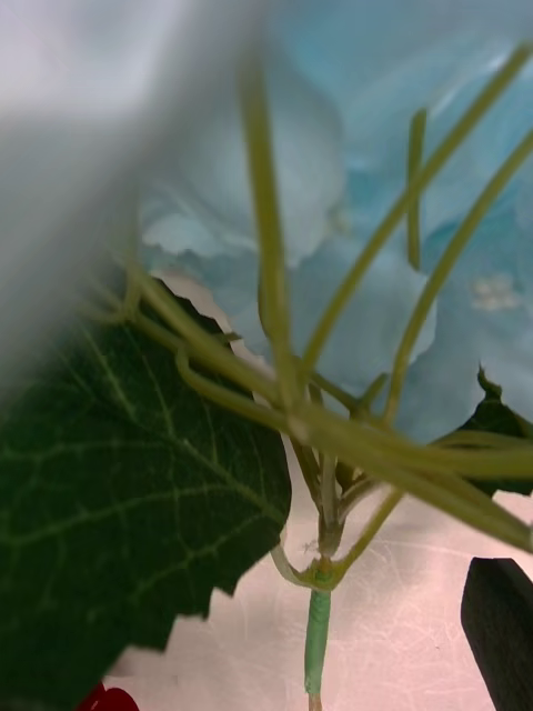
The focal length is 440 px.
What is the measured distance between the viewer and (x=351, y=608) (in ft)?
0.378

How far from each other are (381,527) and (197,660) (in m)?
0.062

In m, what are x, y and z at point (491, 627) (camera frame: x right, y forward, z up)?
(0.046, 0.086, -0.054)

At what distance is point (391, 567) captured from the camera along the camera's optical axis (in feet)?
0.369

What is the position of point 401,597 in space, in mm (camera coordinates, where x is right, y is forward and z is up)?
(37, 115, -64)

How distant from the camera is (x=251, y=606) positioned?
0.374 feet

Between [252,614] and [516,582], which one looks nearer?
[516,582]

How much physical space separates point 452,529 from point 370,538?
0.069 ft

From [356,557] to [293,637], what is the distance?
0.029 m

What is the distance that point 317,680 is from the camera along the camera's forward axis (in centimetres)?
12.0

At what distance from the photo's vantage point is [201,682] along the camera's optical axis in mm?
119

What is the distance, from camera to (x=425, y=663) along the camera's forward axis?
12.0cm

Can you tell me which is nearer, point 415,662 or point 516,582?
point 516,582

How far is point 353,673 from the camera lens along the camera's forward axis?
12.0cm

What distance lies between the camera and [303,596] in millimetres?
114

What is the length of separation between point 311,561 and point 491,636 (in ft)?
0.140

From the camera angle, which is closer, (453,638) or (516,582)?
(516,582)

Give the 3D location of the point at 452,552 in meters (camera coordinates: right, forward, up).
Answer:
(0.050, 0.112, -0.051)

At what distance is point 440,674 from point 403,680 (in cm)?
1.0

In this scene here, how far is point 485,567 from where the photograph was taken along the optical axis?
0.090m
